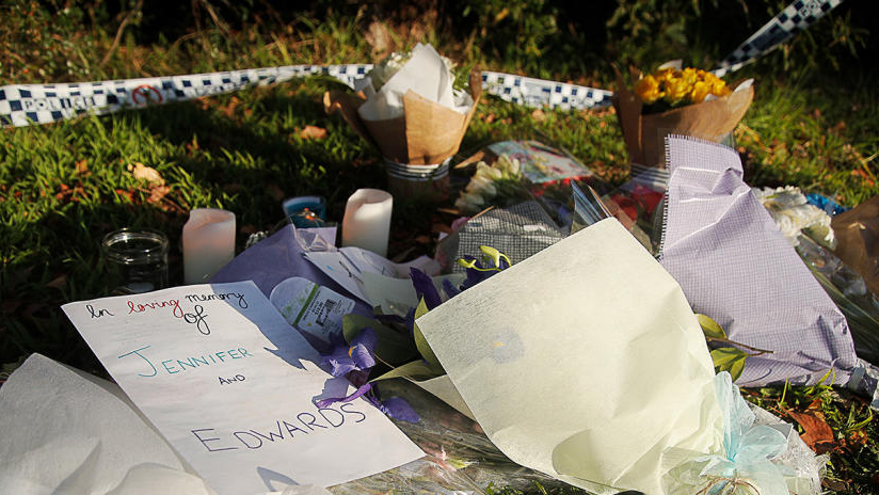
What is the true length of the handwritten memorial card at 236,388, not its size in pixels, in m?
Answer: 0.331
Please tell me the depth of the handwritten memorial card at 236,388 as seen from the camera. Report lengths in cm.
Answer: 86.6
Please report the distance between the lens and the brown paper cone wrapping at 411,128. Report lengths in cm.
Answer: 133.0
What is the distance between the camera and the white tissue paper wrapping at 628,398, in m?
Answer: 0.815
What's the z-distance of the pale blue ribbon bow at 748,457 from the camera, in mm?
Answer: 880
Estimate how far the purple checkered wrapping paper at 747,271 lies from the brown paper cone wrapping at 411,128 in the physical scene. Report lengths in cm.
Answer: 51.8
